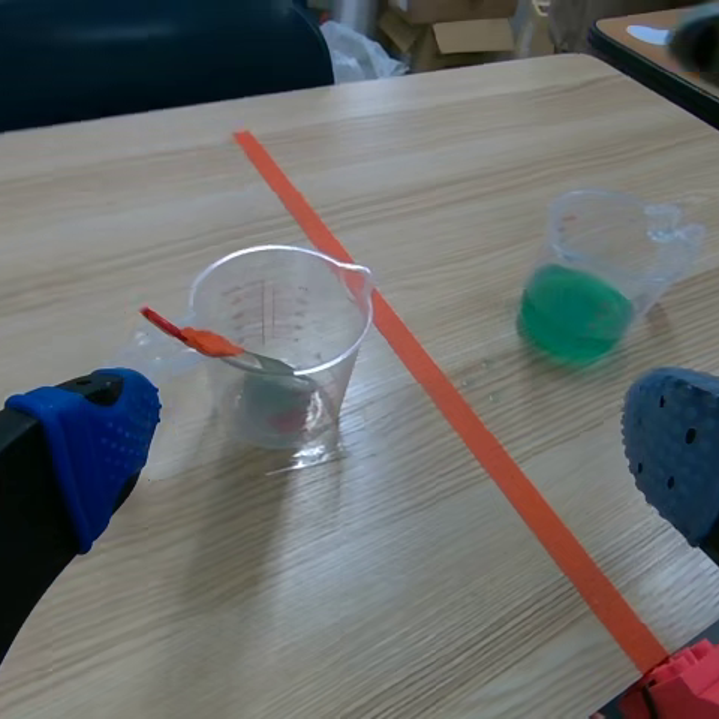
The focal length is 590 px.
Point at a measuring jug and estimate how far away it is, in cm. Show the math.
Pixel: (598, 291)
Edge pixels: (583, 363), (634, 199)
Span in the image = √((634 − 583)² + (363 − 199)²) = 172 px
True span ≈ 11.6 cm
Distance = focal length × true span ÷ span in the image = 590 × 11.6 ÷ 172 = 39.8 cm
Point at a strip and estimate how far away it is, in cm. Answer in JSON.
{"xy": [634, 637], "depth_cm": 29.6}
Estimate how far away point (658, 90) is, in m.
0.766
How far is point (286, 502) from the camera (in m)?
0.323
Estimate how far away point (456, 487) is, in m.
0.340
